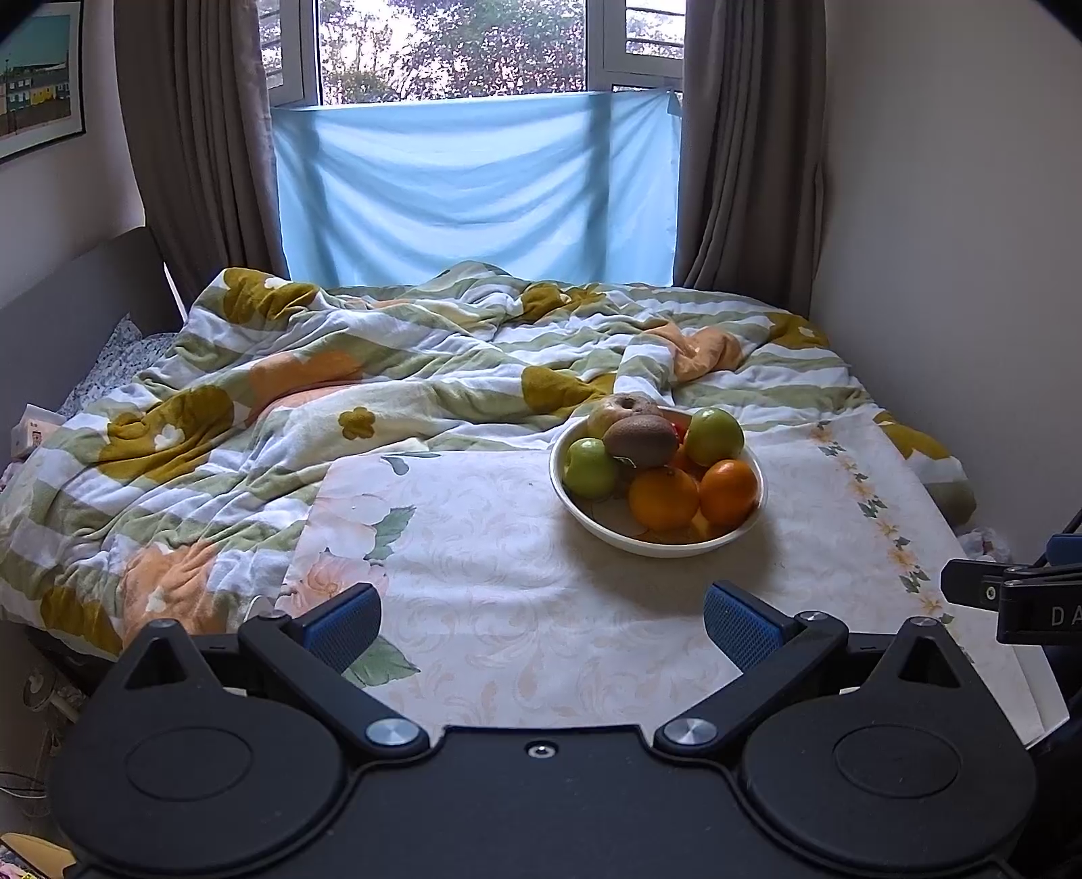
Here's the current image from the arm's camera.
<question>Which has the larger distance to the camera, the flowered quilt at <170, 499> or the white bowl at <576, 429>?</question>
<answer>The flowered quilt.</answer>
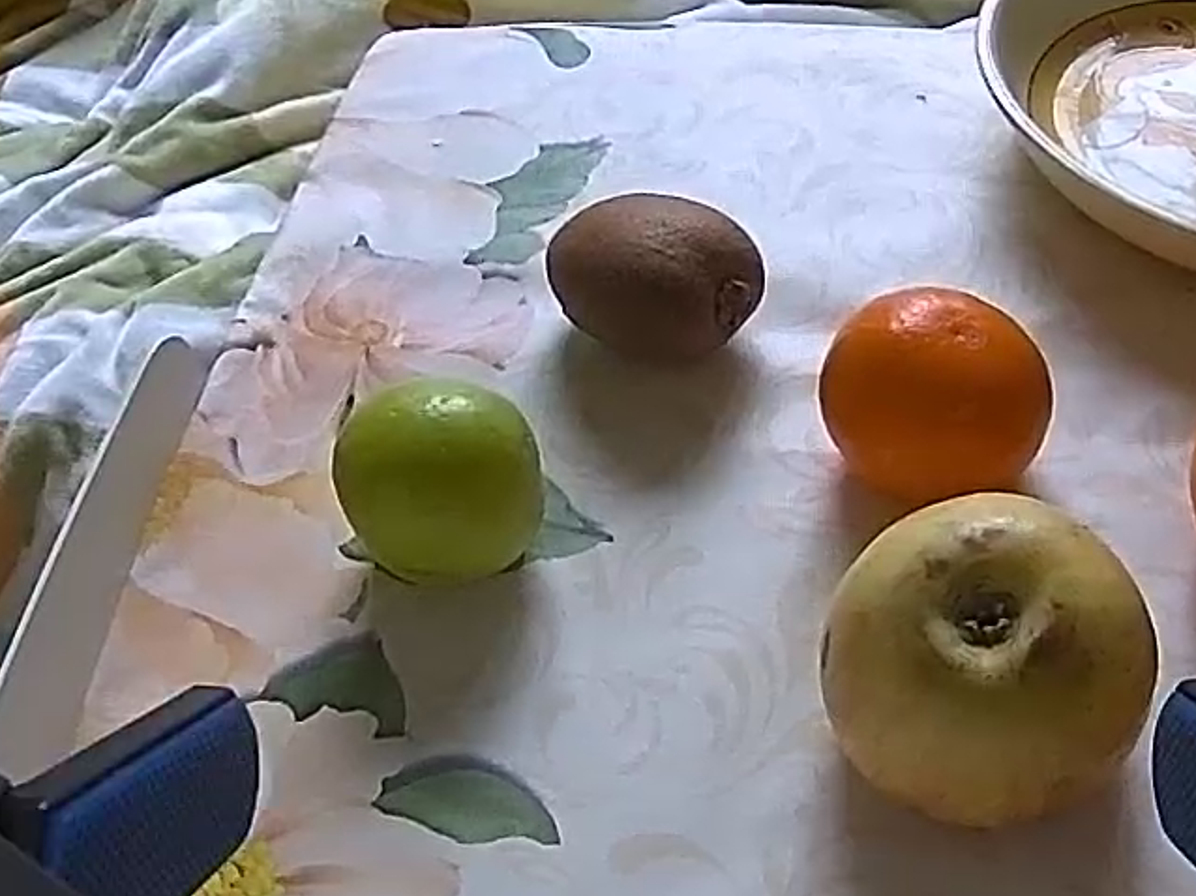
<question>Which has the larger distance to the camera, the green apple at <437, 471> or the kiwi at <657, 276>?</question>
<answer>The kiwi.</answer>
